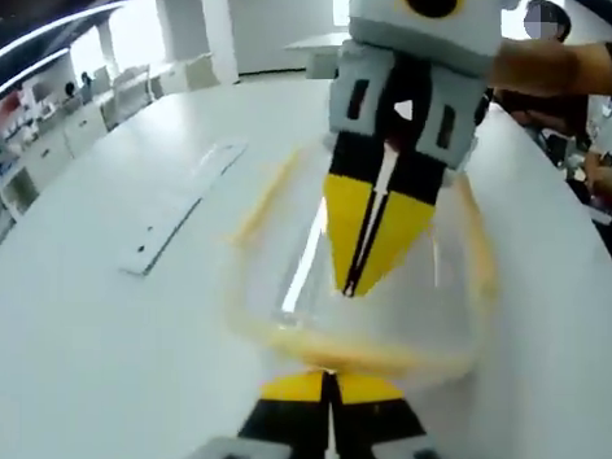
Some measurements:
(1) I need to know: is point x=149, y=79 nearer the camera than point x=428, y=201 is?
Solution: no
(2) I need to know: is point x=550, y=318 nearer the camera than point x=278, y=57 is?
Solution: yes
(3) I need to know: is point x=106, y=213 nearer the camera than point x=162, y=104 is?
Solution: yes
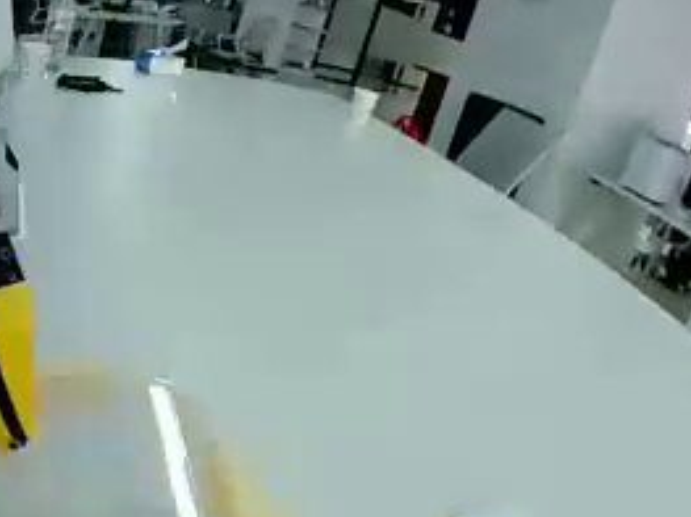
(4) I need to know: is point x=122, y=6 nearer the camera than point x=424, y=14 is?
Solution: yes
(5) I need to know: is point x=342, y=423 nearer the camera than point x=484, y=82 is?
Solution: yes
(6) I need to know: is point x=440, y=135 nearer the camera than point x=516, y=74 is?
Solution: no
